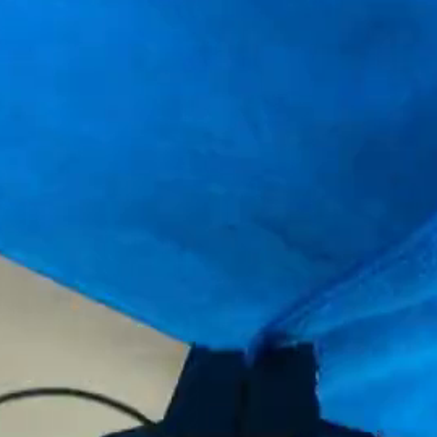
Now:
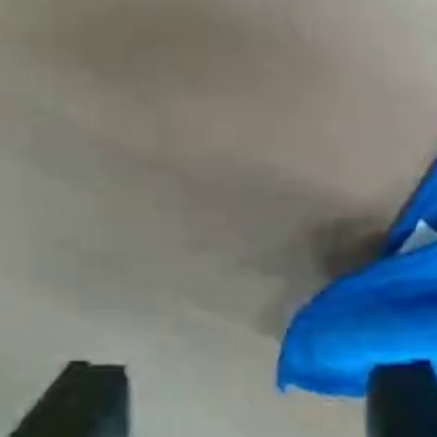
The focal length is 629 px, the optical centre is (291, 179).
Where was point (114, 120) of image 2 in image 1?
out of view
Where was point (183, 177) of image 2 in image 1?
out of view
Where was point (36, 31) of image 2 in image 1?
out of view
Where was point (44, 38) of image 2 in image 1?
out of view
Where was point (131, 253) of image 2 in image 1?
out of view
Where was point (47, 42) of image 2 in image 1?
out of view
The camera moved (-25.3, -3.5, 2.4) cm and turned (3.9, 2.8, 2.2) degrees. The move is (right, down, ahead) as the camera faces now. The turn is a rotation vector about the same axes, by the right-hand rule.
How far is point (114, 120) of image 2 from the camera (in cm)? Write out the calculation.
In image 1: out of view, so can't triangulate
Depth ≈ 22.1 cm
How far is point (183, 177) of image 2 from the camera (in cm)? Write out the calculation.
In image 1: out of view, so can't triangulate
Depth ≈ 22.9 cm
